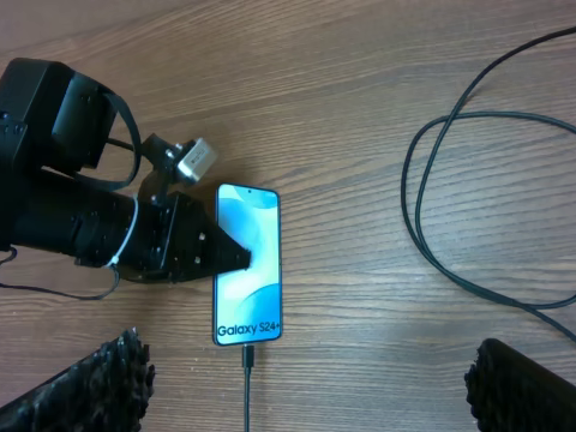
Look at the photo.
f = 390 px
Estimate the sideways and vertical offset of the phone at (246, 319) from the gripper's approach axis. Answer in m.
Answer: left 0.073 meters, down 0.189 meters
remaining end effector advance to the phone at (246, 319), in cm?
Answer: 24.2 centimeters
